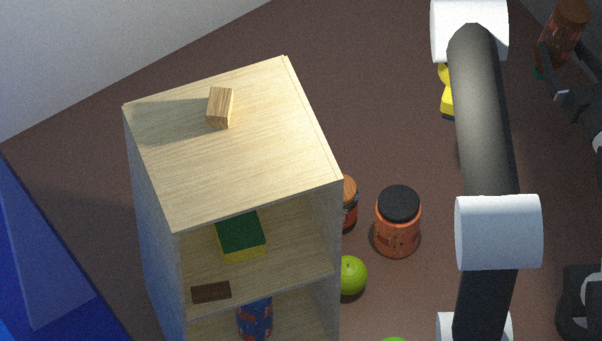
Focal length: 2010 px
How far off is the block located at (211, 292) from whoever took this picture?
~9.9ft
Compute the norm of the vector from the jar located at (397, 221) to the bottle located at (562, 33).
~1.4ft
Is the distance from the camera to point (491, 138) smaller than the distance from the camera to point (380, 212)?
Yep
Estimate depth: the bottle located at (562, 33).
~11.1ft
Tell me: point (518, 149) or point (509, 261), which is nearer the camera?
Point (509, 261)
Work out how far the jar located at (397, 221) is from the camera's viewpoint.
~10.8ft
